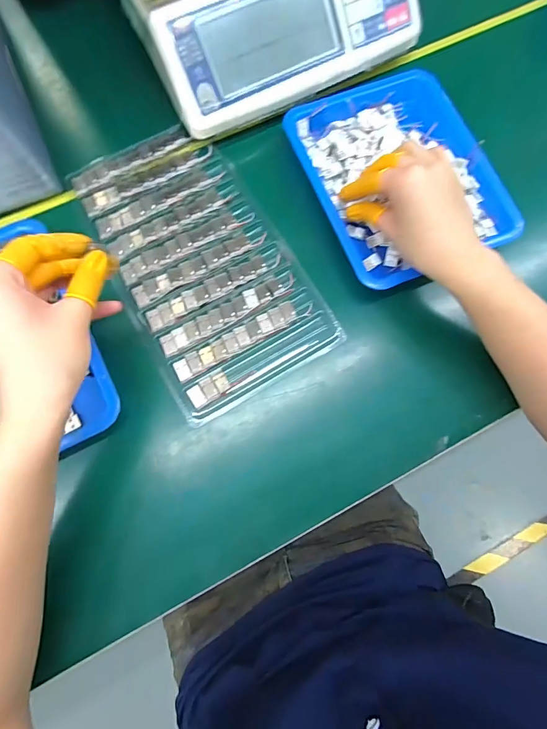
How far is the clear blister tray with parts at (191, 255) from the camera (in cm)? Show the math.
Edge pixels: (127, 147), (265, 384)
Physical span ~ 27.0 cm
Span in the image = sqrt((265 - 127)**2 + (384 - 147)**2) = 274 px
Focal length ~ 370 px
Distance = focal length * physical span / span in the image = 370 * 27.0 / 274 = 36.5 cm
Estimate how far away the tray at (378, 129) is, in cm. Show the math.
Edge pixels: (325, 97), (416, 279)
Physical span ~ 20.6 cm
Span in the image = sqrt((416 - 325)**2 + (279 - 97)**2) = 203 px
Distance = focal length * physical span / span in the image = 370 * 20.6 / 203 = 37.5 cm
